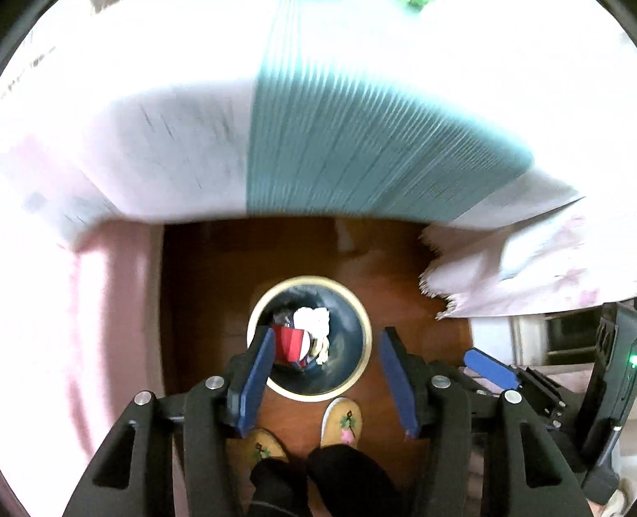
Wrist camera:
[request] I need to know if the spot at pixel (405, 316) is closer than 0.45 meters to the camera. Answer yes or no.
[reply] no
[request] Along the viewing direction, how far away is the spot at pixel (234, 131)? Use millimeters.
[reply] 131 millimeters
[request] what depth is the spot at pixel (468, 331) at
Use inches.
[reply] 34.6 inches
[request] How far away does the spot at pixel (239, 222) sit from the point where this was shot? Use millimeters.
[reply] 757 millimeters
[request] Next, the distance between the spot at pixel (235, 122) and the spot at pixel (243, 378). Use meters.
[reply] 0.130 meters
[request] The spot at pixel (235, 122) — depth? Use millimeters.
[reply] 125 millimeters
